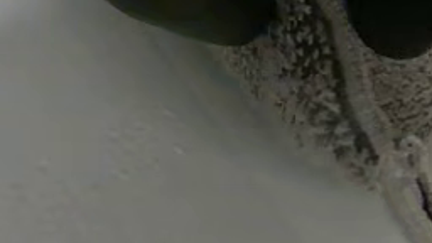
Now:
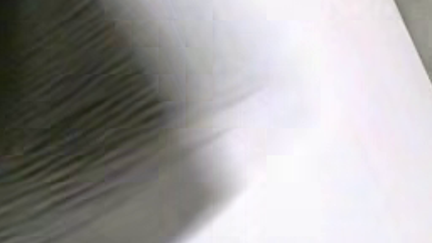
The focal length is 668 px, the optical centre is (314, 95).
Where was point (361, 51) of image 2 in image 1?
out of view
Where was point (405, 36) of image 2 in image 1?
out of view
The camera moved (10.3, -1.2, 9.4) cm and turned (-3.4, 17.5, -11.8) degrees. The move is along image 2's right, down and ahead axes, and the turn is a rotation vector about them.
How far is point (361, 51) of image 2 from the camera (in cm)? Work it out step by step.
Match in image 1: out of view, so can't triangulate
Depth by eye ≈ 44.7 cm
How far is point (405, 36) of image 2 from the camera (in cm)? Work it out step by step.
Match in image 1: out of view, so can't triangulate
Depth by eye ≈ 52.7 cm
